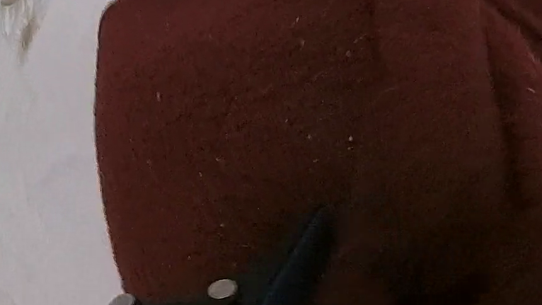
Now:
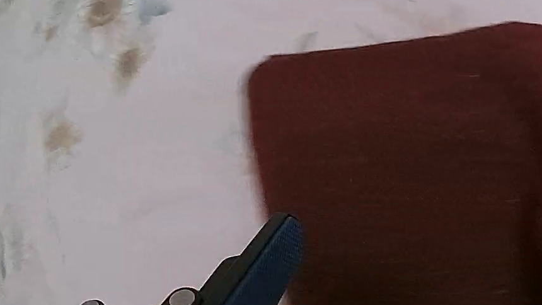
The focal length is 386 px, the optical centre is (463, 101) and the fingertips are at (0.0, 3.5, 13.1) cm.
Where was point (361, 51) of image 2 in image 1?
out of view
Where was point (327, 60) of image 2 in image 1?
out of view
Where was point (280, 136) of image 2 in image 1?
[114, 80]
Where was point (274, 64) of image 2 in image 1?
[123, 0]
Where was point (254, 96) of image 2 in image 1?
[103, 40]
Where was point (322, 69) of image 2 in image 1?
out of view
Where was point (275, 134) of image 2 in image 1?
[111, 79]
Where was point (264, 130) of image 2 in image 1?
[104, 76]
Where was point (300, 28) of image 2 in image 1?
out of view
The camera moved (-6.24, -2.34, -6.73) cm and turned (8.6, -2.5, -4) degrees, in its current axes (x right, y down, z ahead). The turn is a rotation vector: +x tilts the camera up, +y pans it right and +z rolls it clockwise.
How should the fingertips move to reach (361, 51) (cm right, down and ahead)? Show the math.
Same point in image 1: out of view, so can't triangulate
Estimated depth ≈ 24.7 cm
Right of the camera ≈ -6.7 cm
Down from the camera ≈ -3.3 cm
Offset = (right, down, depth) − fingertips = (-6.7, -3.3, 24.7) − (0.0, 3.5, 13.1) = (-6.7, -6.8, 11.6) cm
Between the fingers? no
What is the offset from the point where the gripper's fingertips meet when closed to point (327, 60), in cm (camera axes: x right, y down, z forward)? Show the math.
Same point in image 1: out of view, so can't triangulate
Estimated depth ≈ 24.3 cm
Right of the camera ≈ -9.0 cm
Down from the camera ≈ -2.7 cm
Offset = (right, down, depth) − fingertips = (-9.0, -2.7, 24.3) − (0.0, 3.5, 13.1) = (-9.0, -6.2, 11.2) cm
Between the fingers? no
